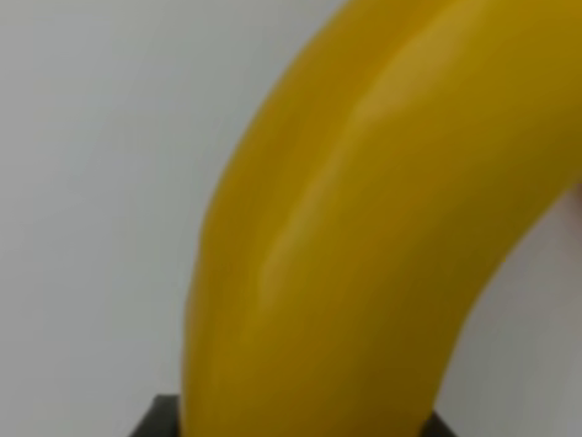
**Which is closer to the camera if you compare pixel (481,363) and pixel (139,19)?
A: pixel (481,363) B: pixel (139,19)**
B

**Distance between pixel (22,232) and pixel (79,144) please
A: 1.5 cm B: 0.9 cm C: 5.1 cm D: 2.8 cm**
D

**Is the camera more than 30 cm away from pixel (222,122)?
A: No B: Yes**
A

